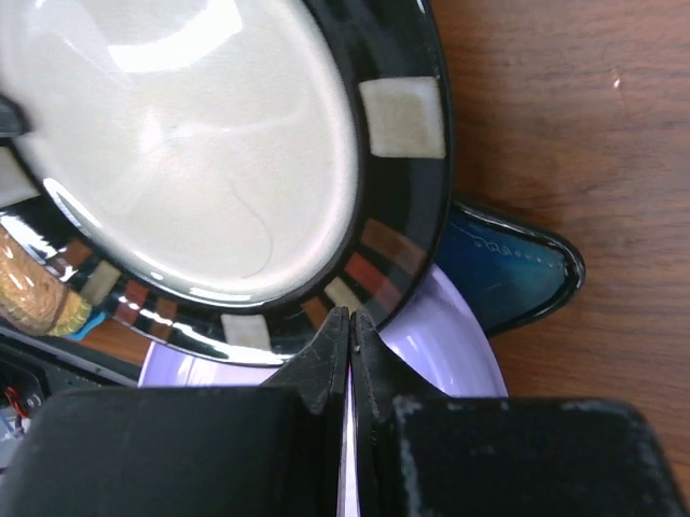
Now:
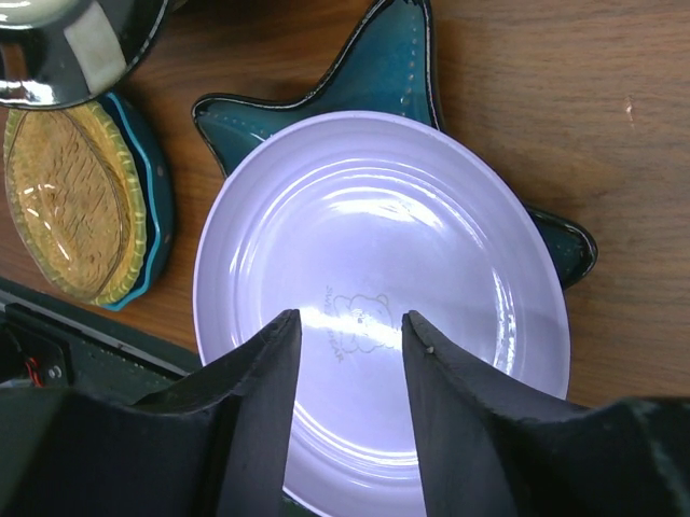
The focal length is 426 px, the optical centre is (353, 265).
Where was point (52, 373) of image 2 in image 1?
[31, 402]
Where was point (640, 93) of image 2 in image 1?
[630, 62]
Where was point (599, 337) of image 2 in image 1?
[597, 353]
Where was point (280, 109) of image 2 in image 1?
hidden
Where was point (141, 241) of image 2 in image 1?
hidden
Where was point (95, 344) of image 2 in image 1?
[70, 370]
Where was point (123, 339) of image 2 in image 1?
[99, 363]
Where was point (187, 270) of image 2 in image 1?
hidden
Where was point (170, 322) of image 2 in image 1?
[139, 346]
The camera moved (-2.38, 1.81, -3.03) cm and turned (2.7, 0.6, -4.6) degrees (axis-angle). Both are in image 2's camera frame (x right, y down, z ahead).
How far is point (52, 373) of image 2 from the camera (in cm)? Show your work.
In image 1: (31, 402)
Lens distortion: small
Without the rotation = (31, 402) rotated by (-2.7, -0.6, 4.6) degrees = (8, 398)
Parallax in x = 8 − 52 = -44 px
Pixels from centre = 8 − 353 = -345 px
Depth = (focal length × move right − pixels from centre × move ahead) ÷ parallax = (426 × (-2.38) − (-345) × (-3.03)) ÷ (-44) = (-1013.88 − 1045.35) ÷ (-44) = -2059.23 ÷ (-44) = 46.8 cm
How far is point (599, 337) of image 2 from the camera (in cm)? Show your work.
In image 1: (597, 353)
Lens distortion: small
Without the rotation = (597, 353) rotated by (-2.7, -0.6, 4.6) degrees = (585, 393)
Parallax in y = 393 − 337 = 56 px
Pixels from centre = 393 − 265 = 128 px
Depth = (focal length × move down − pixels from centre × move ahead) ÷ parallax = (426 × 1.81 − 128 × (-3.03)) ÷ 56 = (771.06 − (-387.84)) ÷ 56 = 1158.9 ÷ 56 = 20.7 cm
